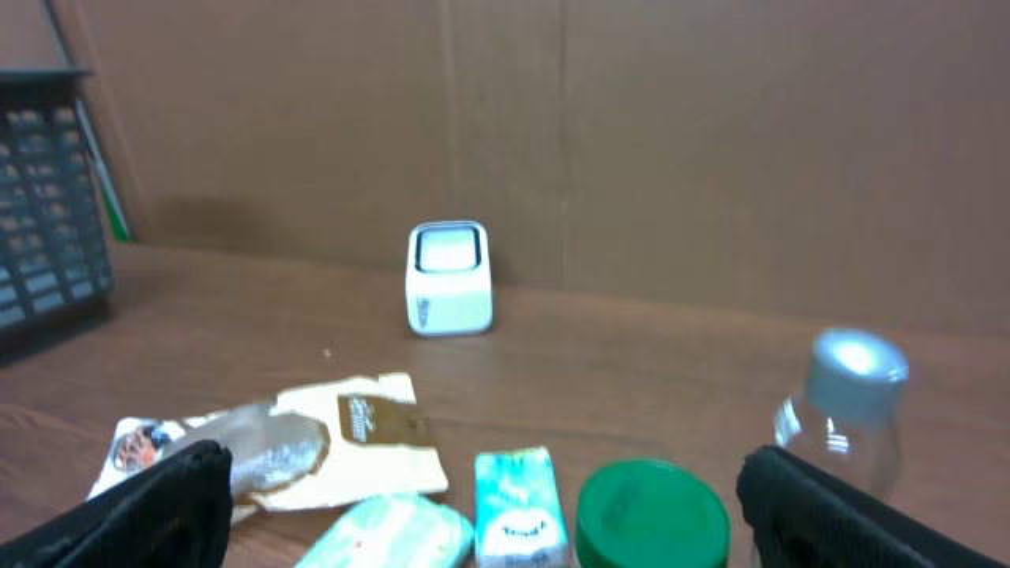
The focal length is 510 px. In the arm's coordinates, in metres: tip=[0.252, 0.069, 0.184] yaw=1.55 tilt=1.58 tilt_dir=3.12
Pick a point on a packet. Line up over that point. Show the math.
Packet: at (521, 518)
Spot straight below the gripper: below the image
Gap right in the image ≈ 0.005 m
Gap up in the image ≈ 0.141 m
Image right, in the arm's axes = (cos(yaw), sin(yaw)) = (cos(1.55), sin(1.55)) = (0.021, 1.000)
Image up, in the arm's axes = (-sin(yaw), cos(yaw)) = (-1.000, 0.021)
Move = gap right × image right + gap up × image up = 0.005 × (0.021, 1.000) + 0.141 × (-1.000, 0.021) = (-0.141, 0.008) m
Goal = tip + move = (0.252, 0.069) + (-0.141, 0.008) = (0.111, 0.077) m
Length of the move = √((-0.141)² + 0.008²) = 0.141 m
Already lined up (within 0.02 m)? 0.141 ≥ 0.02, so no
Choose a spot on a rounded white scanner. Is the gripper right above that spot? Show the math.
Rounded white scanner: at (450, 302)
Spot straight below the gripper: below the image
Gap right in the image ≈ -0.060 m
Gap up in the image ≈ 0.402 m
Image right, in the arm's axes = (cos(yaw), sin(yaw)) = (cos(1.55), sin(1.55)) = (0.021, 1.000)
Image up, in the arm's axes = (-sin(yaw), cos(yaw)) = (-1.000, 0.021)
Move = gap right × image right + gap up × image up = -0.060 × (0.021, 1.000) + 0.402 × (-1.000, 0.021) = (-0.403, -0.052) m
Goal = tip + move = (0.252, 0.069) + (-0.403, -0.052) = (-0.151, 0.017) m
Length of the move = √((-0.403)² + (-0.052)²) = 0.406 m
Lined up (within 0.02 m)? 0.406 ≥ 0.02, so no
